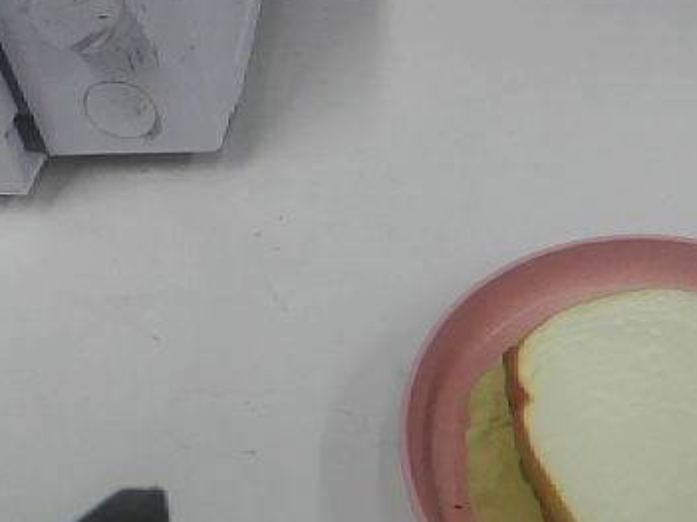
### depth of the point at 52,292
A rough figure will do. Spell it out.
Twenty inches

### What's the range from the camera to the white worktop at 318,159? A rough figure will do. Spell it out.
Twenty-two inches

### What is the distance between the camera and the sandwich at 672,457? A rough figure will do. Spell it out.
Thirteen inches

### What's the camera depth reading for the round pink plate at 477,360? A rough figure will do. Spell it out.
Seventeen inches

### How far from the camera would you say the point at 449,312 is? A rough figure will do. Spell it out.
Seventeen inches

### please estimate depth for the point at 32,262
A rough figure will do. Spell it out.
Twenty-one inches

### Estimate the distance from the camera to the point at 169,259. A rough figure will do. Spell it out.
Twenty inches

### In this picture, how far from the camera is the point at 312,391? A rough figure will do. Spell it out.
Eighteen inches

